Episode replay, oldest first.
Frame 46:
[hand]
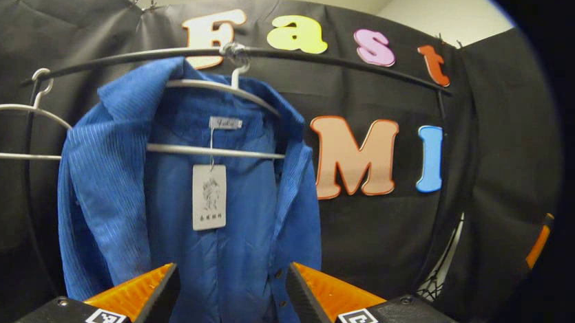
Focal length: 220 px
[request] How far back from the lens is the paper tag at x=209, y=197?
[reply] 0.249 m
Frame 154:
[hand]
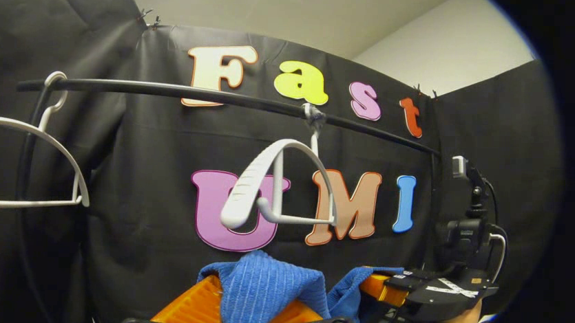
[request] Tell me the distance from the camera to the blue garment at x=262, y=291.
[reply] 0.091 m
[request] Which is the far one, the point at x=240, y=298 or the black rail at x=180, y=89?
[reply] The black rail at x=180, y=89
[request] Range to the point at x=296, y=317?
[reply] 0.084 m
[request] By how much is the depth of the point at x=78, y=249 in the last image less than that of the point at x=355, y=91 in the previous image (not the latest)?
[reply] 0.351 m
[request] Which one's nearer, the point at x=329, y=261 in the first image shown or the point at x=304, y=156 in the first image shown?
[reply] The point at x=304, y=156 in the first image shown
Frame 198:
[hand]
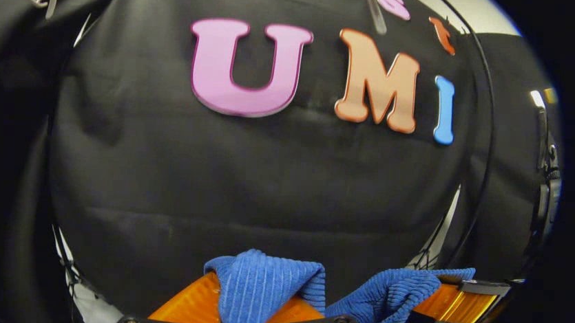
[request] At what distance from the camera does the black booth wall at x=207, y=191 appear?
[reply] 0.473 m
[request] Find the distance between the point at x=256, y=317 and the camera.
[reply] 0.074 m
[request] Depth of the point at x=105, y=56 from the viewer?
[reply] 0.334 m
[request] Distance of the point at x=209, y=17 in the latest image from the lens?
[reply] 0.411 m
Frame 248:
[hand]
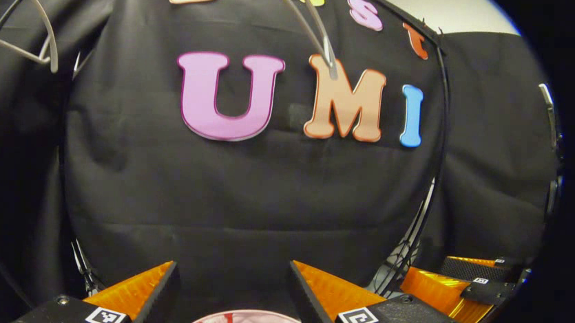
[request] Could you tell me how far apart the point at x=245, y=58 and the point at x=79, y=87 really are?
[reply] 0.496 m
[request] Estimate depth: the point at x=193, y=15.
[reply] 0.477 m
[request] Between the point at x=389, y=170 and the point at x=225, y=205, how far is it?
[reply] 0.615 m
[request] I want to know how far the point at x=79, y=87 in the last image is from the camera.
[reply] 0.370 m
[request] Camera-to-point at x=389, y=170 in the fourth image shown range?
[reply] 0.789 m
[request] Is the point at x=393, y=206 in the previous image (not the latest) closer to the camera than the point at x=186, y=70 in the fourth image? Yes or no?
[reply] No
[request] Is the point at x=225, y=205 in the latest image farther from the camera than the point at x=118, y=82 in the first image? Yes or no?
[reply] Yes
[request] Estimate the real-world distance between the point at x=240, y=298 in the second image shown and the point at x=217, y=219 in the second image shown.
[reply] 0.576 m
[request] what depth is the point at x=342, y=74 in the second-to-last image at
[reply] 0.538 m
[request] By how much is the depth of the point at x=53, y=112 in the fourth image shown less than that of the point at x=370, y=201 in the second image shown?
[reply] 0.514 m
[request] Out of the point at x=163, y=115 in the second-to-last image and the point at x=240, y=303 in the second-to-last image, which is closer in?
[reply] The point at x=240, y=303 in the second-to-last image
